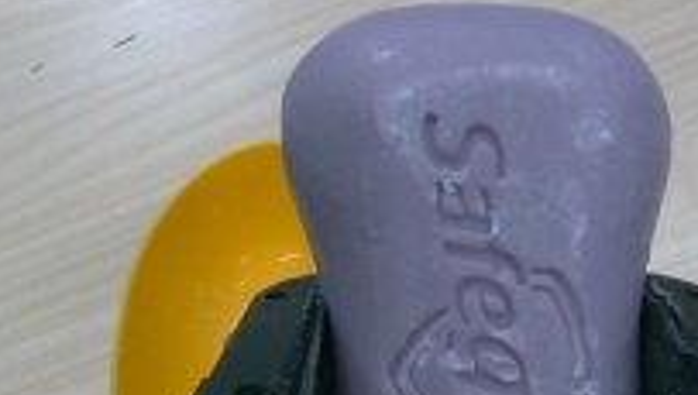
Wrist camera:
[INFO] purple soap bar position in the image: (486,362)
